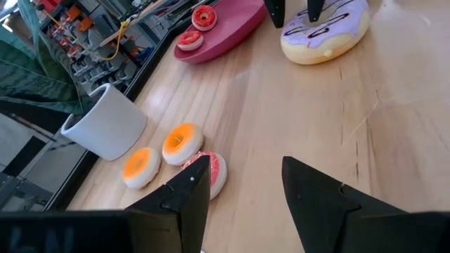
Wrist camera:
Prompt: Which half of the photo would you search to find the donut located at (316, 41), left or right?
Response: right

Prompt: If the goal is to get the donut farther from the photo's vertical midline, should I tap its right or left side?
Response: left

